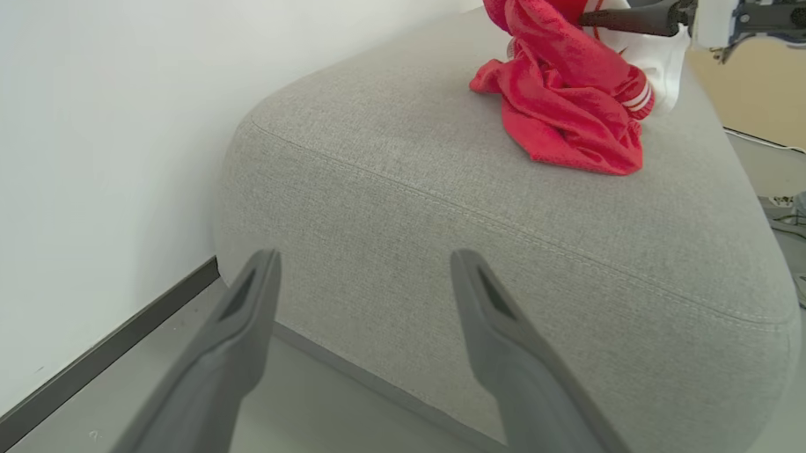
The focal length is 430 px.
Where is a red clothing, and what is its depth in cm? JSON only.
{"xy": [560, 98], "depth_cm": 36.2}
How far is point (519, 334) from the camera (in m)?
0.07
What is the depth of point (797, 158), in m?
1.41
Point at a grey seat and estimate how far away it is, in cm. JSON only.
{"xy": [480, 186], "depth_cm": 34.7}
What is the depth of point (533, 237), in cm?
32.5
